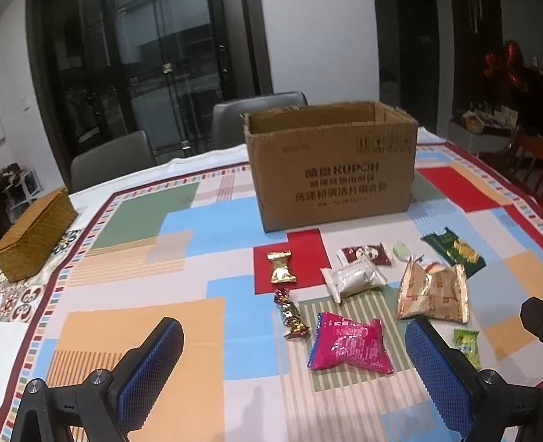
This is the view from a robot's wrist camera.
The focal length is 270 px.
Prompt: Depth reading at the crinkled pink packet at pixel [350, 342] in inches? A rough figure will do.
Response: about 8 inches

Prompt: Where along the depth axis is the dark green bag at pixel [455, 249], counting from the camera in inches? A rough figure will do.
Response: about 12 inches

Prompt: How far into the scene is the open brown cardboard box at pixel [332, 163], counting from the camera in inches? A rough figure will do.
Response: about 13 inches

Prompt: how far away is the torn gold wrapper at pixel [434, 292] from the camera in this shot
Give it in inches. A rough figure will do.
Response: about 9 inches

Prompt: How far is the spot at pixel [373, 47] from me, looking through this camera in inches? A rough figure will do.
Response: about 46 inches

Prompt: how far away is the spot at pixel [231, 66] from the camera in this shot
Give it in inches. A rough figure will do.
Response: about 52 inches

